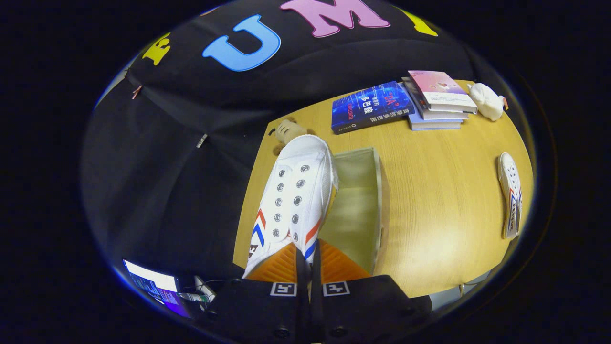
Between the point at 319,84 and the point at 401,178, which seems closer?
the point at 401,178

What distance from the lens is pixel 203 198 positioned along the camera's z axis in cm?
82.4

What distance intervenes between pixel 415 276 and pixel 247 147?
46.24 inches

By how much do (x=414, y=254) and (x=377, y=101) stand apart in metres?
0.49

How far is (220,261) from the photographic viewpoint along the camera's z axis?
76.2cm

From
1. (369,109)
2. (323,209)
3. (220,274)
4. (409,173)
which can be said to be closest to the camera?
(323,209)

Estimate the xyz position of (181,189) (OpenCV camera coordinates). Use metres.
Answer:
(-0.769, 0.078, 0.711)

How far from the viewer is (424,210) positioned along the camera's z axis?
0.27 meters

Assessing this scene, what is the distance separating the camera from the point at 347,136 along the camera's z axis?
0.49 m

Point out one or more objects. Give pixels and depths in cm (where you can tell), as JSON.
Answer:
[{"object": "small brown plush toy", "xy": [288, 131], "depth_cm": 56.7}, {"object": "white canvas shoe", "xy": [296, 191], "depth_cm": 14.6}, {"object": "wooden table", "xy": [439, 201], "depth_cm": 25.3}, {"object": "blue book", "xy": [373, 106], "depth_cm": 40.5}, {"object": "clear storage box", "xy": [377, 205]}, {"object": "white plush toy", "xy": [486, 101]}]

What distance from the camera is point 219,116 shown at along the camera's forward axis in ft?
2.71

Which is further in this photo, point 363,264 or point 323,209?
point 363,264

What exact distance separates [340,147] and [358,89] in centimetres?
43.6

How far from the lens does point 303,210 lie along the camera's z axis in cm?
13.1

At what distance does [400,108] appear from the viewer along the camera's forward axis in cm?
34.0

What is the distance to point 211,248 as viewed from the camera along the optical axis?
75.9 cm

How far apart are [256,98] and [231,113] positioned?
0.23 meters

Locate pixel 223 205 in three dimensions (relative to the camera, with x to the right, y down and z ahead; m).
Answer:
(-0.573, 0.211, 0.923)
